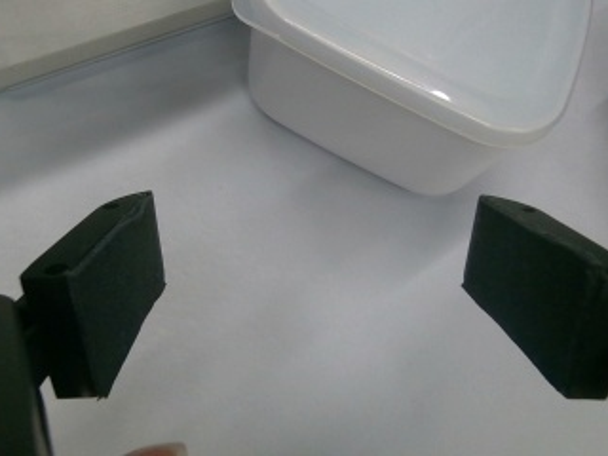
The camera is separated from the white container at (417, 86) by 14 centimeters.
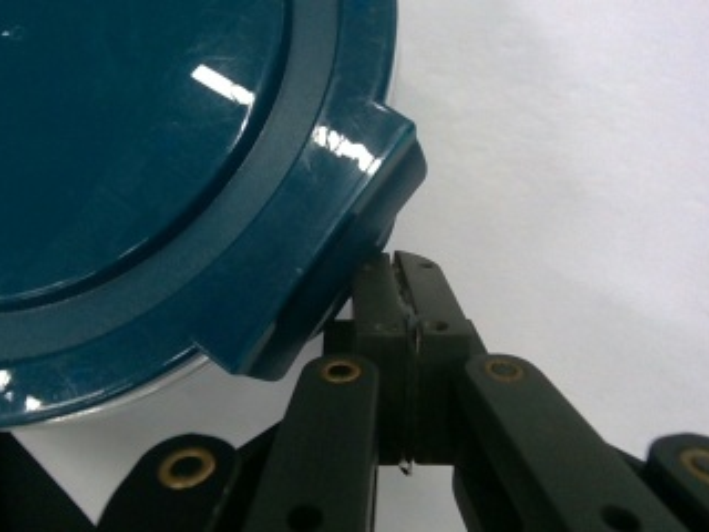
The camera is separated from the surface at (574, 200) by 14 centimeters.
